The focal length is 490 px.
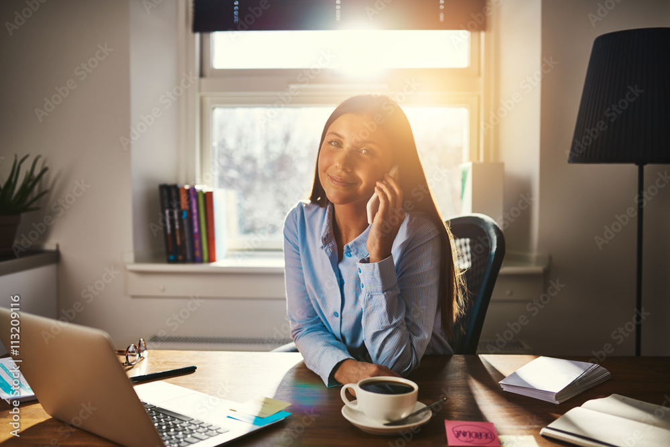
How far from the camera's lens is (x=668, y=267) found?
2062 millimetres

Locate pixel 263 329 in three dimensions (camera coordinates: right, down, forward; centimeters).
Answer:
(-33, 49, 225)

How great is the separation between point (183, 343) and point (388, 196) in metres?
1.37

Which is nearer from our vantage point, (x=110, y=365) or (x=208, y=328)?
(x=110, y=365)

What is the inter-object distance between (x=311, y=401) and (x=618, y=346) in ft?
5.99

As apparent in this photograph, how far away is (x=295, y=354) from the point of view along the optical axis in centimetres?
121

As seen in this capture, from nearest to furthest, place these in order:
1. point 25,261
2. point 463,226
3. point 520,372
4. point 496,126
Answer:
1. point 520,372
2. point 463,226
3. point 25,261
4. point 496,126

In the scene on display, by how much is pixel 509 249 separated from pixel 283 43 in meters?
1.51

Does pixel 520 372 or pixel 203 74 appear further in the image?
pixel 203 74

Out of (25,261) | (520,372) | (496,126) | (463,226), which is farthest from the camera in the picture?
(496,126)

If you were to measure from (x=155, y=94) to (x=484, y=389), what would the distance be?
6.76 feet

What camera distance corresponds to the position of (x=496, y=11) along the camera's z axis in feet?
7.78

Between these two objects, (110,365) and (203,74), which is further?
(203,74)

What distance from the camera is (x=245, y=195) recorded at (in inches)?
99.7

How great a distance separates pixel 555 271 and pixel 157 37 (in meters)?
2.15

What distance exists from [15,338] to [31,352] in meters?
0.04

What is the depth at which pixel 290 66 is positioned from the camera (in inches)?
98.0

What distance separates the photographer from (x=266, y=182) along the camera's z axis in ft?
8.28

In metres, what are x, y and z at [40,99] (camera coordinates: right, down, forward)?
(-1.35, -0.57, 2.24)

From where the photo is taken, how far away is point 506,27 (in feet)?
7.61

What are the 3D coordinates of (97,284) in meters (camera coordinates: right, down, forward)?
(-1.10, 0.28, 2.27)

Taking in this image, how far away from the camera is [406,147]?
1.31 m

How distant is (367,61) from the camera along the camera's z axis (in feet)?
8.06
